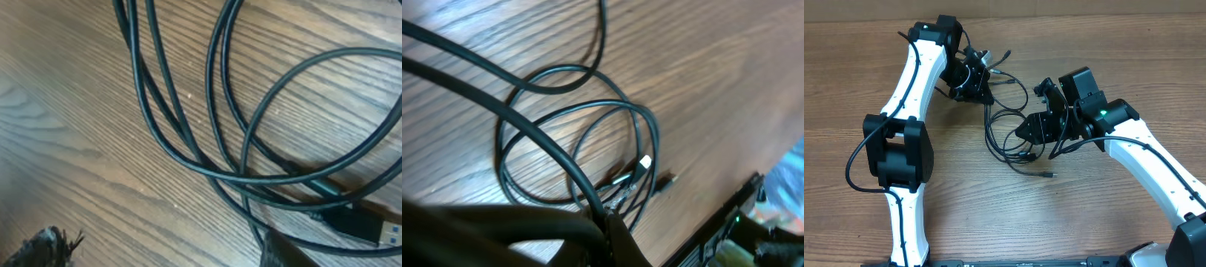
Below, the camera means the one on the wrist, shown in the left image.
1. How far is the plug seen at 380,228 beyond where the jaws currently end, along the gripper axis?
around 8.4 centimeters
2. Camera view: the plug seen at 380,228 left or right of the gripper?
right
